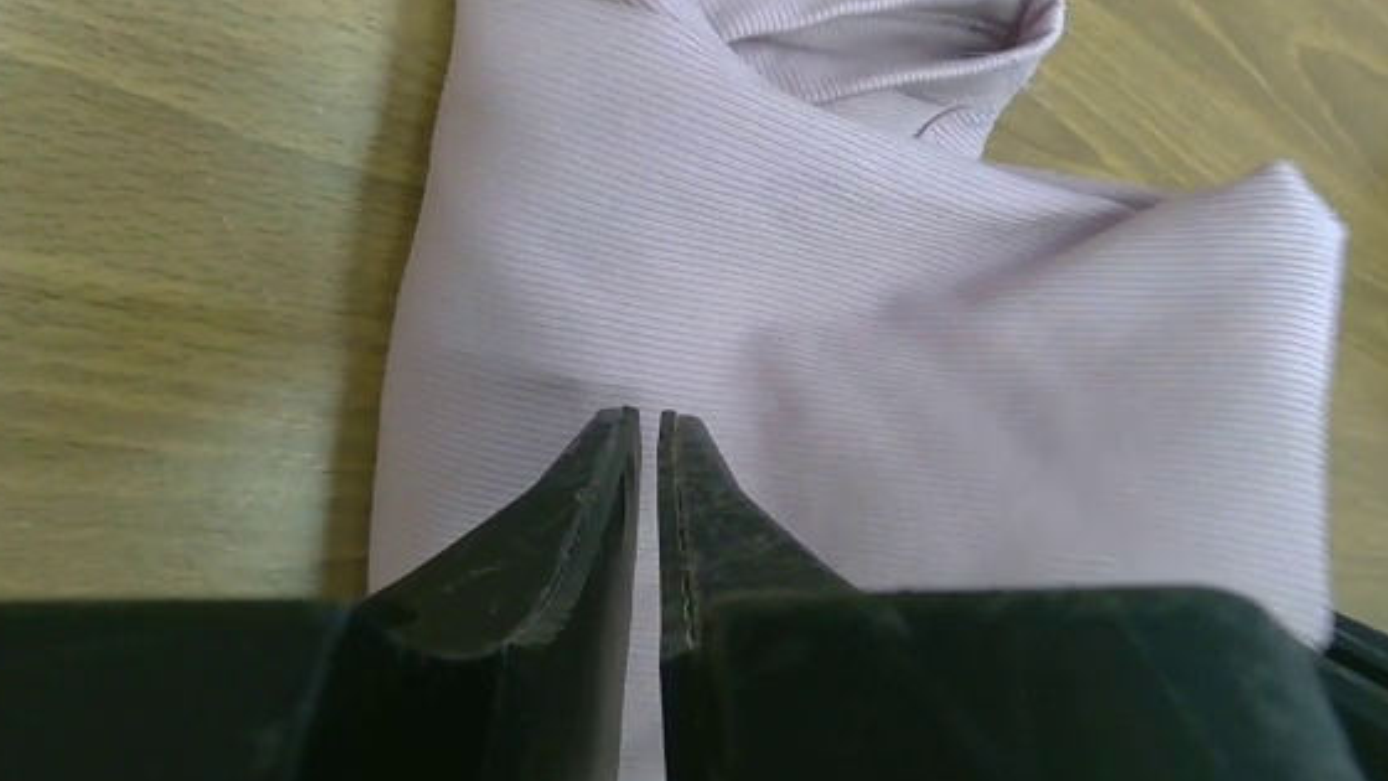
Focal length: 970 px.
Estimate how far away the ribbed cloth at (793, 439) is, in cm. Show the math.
Physical span ≈ 16.8 cm
Edge pixels: (381, 415), (1324, 470)
Apparent span = sqrt((1324 - 381)^2 + (470 - 415)^2) = 945 px
Depth = focal length * physical span / apparent span = 970 * 16.8 / 945 = 17.2 cm
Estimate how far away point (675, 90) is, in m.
0.18
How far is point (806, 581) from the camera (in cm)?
8.1
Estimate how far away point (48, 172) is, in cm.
14.8
